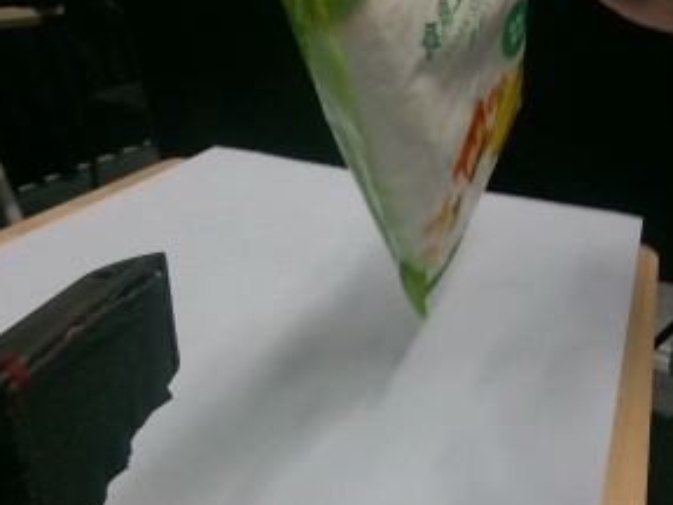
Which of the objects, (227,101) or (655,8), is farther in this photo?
(227,101)

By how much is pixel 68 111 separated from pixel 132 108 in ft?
1.940

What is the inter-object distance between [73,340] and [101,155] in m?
2.571

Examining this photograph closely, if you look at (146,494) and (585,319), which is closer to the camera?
(146,494)

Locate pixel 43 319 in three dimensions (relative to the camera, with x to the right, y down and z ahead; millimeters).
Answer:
(-37, 9, 68)

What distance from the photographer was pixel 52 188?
7.269 ft

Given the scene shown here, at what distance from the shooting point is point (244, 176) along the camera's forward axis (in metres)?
0.593

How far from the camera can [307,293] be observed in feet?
1.256

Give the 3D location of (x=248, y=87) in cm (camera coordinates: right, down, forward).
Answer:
(-20.2, -38.4, 120.5)

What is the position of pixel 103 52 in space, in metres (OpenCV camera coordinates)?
(-0.827, -0.714, 1.882)

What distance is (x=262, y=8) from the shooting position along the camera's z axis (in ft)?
3.549

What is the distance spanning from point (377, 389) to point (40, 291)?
0.278 metres

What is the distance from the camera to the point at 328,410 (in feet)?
0.924

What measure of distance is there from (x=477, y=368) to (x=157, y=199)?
386 millimetres

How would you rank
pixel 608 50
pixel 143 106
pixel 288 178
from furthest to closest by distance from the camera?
pixel 143 106 → pixel 608 50 → pixel 288 178

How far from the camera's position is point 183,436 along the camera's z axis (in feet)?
0.895

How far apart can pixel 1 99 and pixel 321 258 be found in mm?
1989

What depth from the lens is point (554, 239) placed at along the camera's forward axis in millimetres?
430

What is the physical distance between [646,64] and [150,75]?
1.194 metres

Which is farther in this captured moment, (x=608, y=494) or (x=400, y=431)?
(x=400, y=431)

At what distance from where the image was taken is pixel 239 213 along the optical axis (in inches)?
19.97

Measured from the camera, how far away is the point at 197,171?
614 mm

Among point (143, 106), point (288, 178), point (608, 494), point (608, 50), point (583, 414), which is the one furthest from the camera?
point (143, 106)
